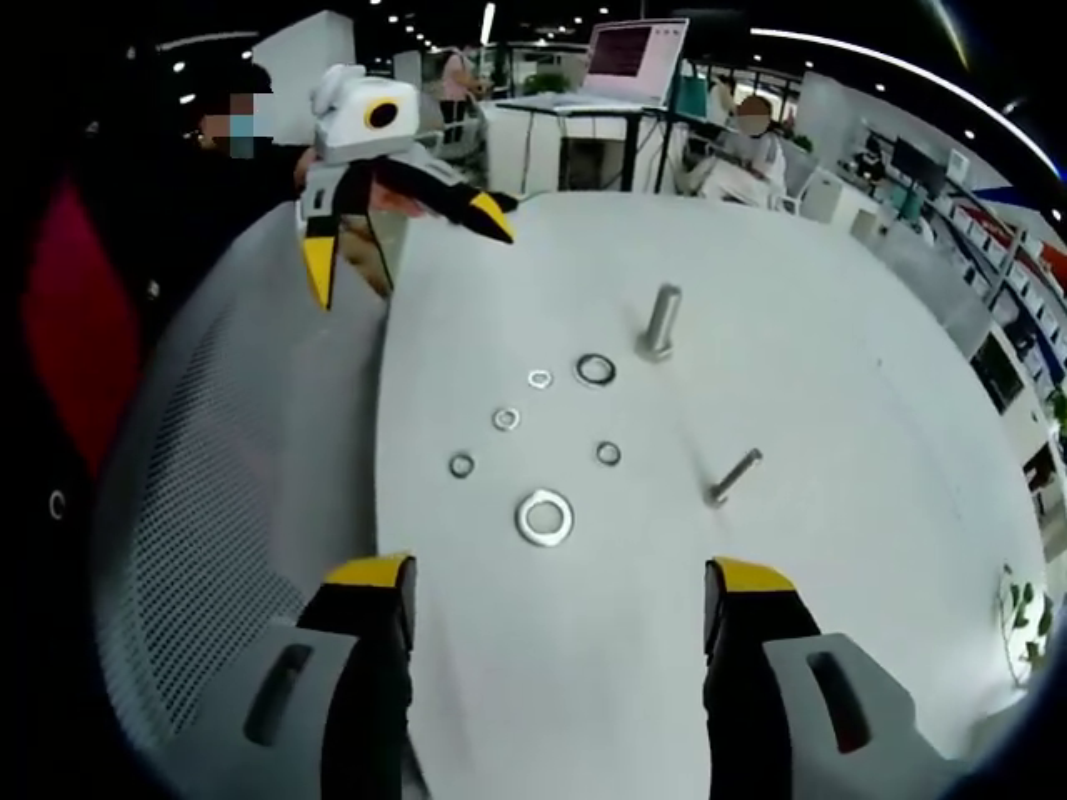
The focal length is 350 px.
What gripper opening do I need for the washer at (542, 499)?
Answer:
3.4 cm
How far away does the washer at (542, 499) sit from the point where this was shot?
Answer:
21.4 cm
